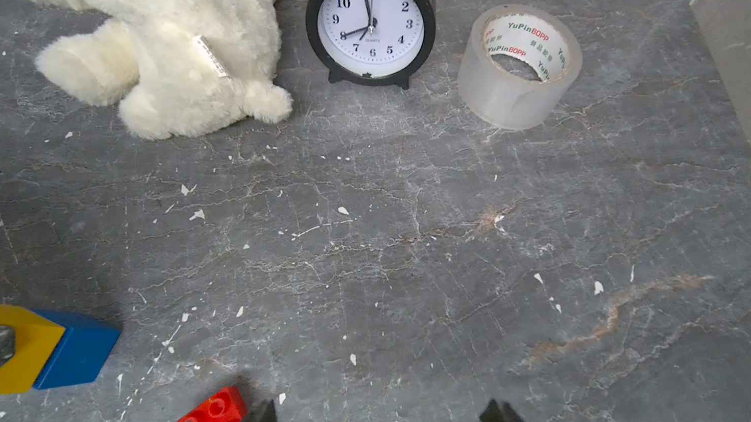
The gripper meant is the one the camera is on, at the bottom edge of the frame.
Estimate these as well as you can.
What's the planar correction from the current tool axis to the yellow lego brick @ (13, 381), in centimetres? 18.2 centimetres left and 4.9 centimetres down
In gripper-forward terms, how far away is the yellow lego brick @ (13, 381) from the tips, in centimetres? 5.0 centimetres
